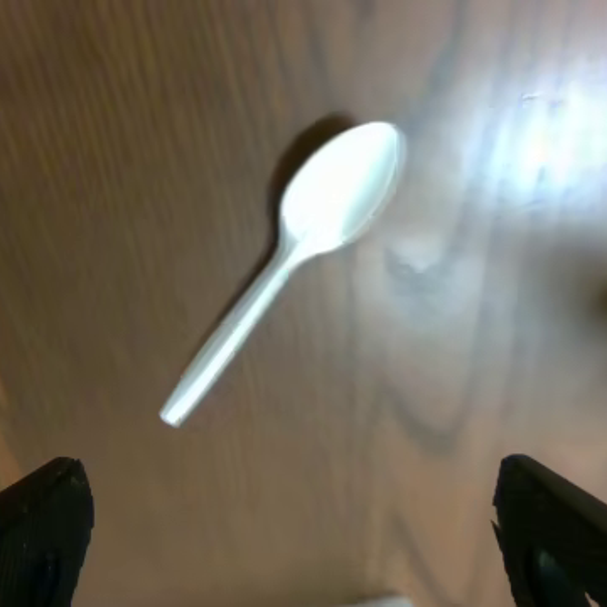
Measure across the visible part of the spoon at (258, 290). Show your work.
Real size: about 16.7 cm
Edge pixels: (160, 414), (391, 125)
Size in the image = sqrt((391 - 160)^2 + (414 - 125)^2) = 370 px
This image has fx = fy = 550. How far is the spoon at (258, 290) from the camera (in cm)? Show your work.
Distance = focal length * real size / size in the image = 550 * 16.7 / 370 = 24.8 cm
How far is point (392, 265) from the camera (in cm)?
25.2
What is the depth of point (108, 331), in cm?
24.1
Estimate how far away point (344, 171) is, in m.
0.231
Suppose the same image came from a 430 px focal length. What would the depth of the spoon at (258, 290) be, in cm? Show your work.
Distance = focal length * real size / size in the image = 430 * 16.7 / 370 = 19.4 cm
